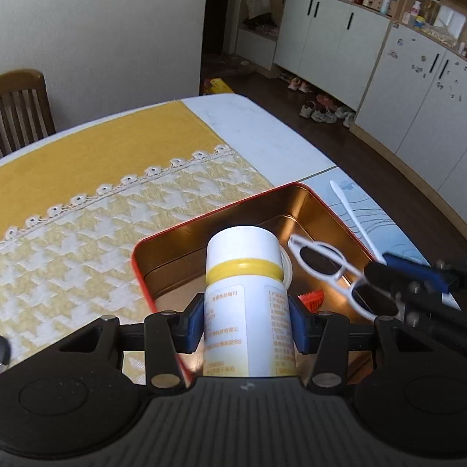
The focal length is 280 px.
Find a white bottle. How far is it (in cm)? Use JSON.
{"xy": [245, 302], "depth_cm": 11.7}
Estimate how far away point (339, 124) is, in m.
1.985
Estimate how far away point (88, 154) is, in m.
0.346
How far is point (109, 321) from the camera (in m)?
0.090
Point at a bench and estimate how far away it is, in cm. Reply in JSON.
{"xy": [268, 132], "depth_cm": 43.6}
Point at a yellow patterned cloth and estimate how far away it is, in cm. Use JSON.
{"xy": [65, 224], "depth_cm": 27.5}
